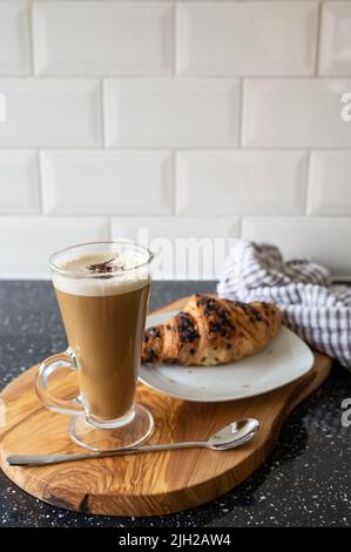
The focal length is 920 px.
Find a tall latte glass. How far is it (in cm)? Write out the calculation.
Position in the image: (101, 341)
Opposite edges: (101, 242), (101, 449)
Span in pixels = 449 - 242 = 207 px
Physical span ≈ 16.0 cm
Distance = focal length * physical span / span in pixels = 920 * 16.0 / 207 = 71.1 cm
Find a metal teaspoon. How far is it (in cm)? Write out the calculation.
Position in the image: (215, 442)
Opposite edges: (8, 463), (255, 432)
Span in pixels = sqrt((255 - 8)^2 + (463 - 432)^2) = 249 px
Physical span ≈ 18.9 cm
Distance = focal length * physical span / span in pixels = 920 * 18.9 / 249 = 69.8 cm
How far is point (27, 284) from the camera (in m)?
1.05
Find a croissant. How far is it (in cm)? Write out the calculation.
Position in the image: (211, 332)
Opposite edges: (142, 347), (281, 317)
Span in pixels = sqrt((281 - 142)^2 + (347 - 317)^2) = 142 px
Physical span ≈ 12.2 cm
Distance = focal length * physical span / span in pixels = 920 * 12.2 / 142 = 79.0 cm
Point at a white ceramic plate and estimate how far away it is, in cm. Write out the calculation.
Position in the image: (231, 375)
Opposite edges: (141, 381), (312, 362)
Span in pixels = sqrt((312 - 141)^2 + (381 - 362)^2) = 172 px
Physical span ≈ 14.6 cm
Distance = focal length * physical span / span in pixels = 920 * 14.6 / 172 = 78.1 cm
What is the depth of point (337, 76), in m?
0.97
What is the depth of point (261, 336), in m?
0.81
